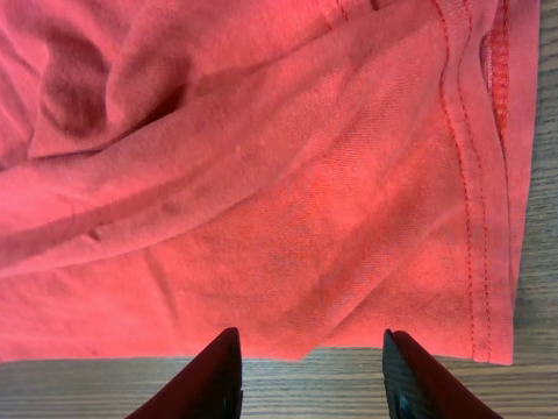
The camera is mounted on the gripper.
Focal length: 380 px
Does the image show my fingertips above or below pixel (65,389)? The fingertips appear above pixel (65,389) in the image.
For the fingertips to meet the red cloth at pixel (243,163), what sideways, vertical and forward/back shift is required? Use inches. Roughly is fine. Left: 1 inch, up: 1 inch and forward: 3 inches.
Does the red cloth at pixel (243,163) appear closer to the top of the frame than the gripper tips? Yes.
